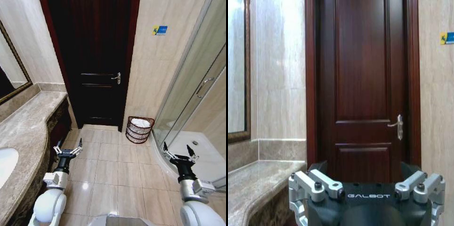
Tell me the distance from the viewpoint to the door handle @ (399, 128). Give it in metres. No need to be exact. 1.2
Which is further into the scene, point (415, 39) or point (354, 26)? point (354, 26)
How long would a straight line from point (290, 140) to the door handle @ (399, 128) be? Give it in metres. No need to be exact. 0.8
How far into the scene is point (290, 140), counting from the camera? Give it in metres. No need to be exact. 1.2
farther from camera: point (448, 35) or point (282, 11)? point (282, 11)
how far is point (236, 72) from point (282, 11) in real life
Give it in metres. No need to be exact. 0.5
